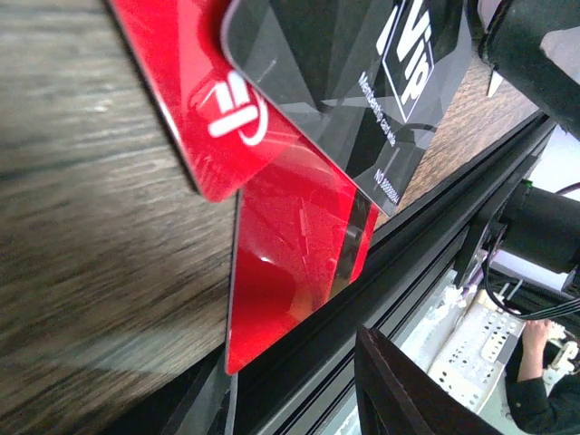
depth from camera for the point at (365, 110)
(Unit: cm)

6.6 cm.

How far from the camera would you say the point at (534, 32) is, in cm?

9.1 cm.

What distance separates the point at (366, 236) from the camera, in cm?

10.1 cm.

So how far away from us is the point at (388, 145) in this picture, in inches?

3.3 in.

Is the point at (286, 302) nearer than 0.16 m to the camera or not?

Yes.

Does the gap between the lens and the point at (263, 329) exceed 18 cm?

No.

